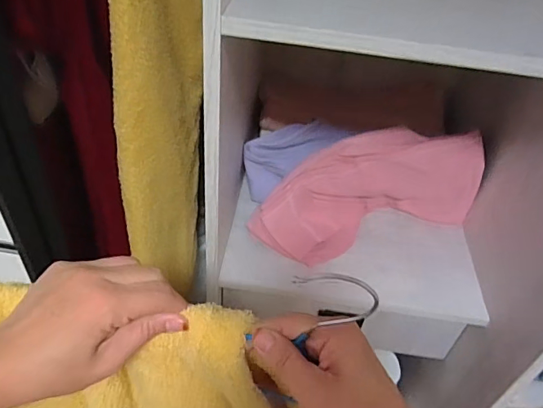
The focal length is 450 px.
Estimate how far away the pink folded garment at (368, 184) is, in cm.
72.3
